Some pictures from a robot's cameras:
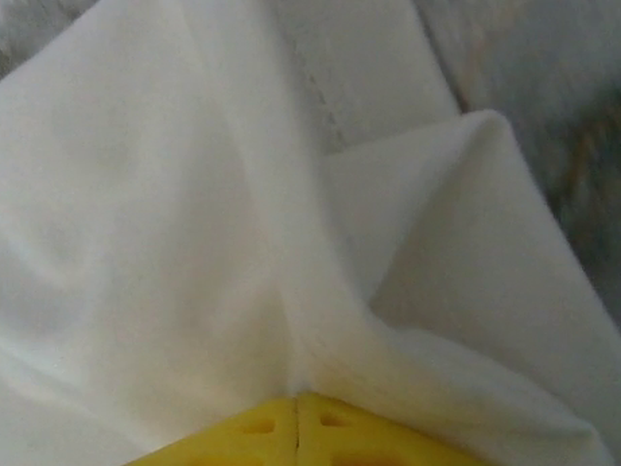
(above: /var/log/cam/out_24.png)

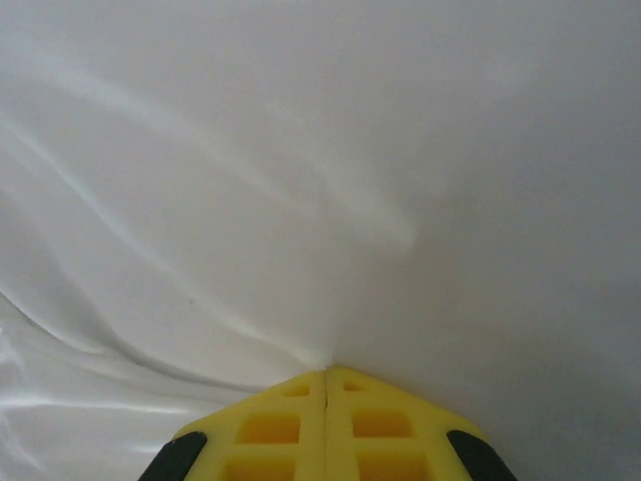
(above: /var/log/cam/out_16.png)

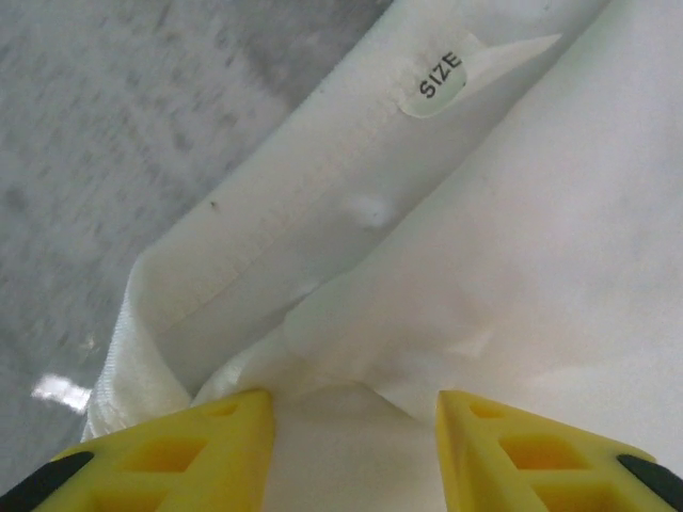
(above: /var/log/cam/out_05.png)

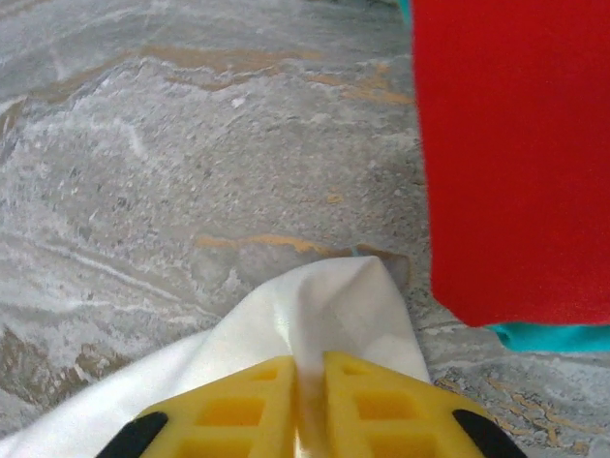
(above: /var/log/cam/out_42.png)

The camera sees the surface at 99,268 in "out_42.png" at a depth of 135 millimetres.
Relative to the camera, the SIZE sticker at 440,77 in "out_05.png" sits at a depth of 93 millimetres.
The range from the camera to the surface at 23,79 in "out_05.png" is 77 millimetres.
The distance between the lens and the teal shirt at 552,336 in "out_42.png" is 78 millimetres.
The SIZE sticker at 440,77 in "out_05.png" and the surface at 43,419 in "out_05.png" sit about 111 millimetres from each other.
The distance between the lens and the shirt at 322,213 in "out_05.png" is 91 millimetres.
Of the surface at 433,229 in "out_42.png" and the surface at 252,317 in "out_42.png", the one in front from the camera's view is the surface at 433,229 in "out_42.png".
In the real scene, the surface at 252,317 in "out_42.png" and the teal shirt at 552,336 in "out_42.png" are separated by 76 millimetres, point to point.
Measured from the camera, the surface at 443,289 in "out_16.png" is 82 millimetres away.
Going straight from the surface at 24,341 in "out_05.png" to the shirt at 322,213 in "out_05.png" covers 64 millimetres.
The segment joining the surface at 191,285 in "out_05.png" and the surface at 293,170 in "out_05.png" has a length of 32 millimetres.
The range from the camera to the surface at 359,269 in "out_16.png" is 89 millimetres.
